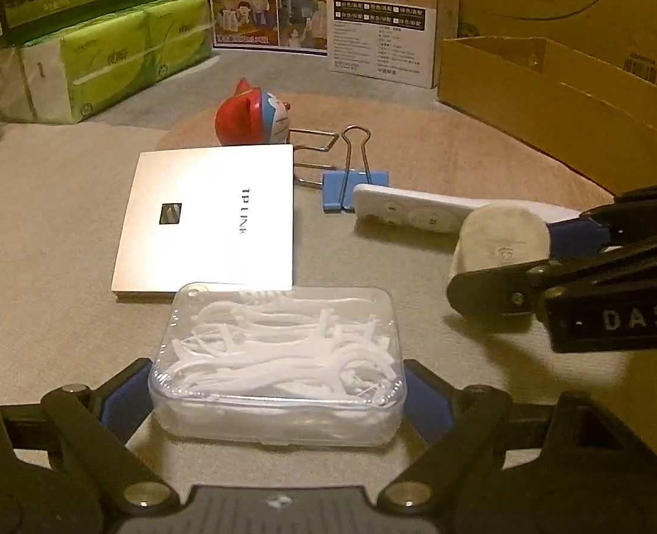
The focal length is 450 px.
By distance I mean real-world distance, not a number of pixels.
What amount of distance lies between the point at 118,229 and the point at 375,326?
0.177m

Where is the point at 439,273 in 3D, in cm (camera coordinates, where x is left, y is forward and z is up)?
(-5.7, 22.7, -0.3)

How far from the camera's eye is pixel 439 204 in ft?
0.716

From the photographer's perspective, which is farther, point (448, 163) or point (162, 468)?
point (448, 163)

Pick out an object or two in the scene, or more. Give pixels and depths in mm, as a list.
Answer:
- floss-pick box (277, 357): 140 mm

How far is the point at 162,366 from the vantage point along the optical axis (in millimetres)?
132

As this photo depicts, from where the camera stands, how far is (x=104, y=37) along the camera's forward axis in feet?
1.224

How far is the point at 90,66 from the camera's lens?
0.368 metres

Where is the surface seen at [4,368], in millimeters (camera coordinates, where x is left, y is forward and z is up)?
(148, 163, -49)

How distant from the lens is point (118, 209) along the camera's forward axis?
0.266 m

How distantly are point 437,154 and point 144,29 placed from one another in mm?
354

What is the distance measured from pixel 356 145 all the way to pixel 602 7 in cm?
42.9

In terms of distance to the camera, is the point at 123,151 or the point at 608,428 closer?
the point at 608,428

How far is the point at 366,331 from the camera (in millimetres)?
148

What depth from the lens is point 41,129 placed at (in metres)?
0.382

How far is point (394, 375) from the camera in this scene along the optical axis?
136 mm

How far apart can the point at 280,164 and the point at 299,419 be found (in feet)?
0.464

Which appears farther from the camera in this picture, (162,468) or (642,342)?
(162,468)
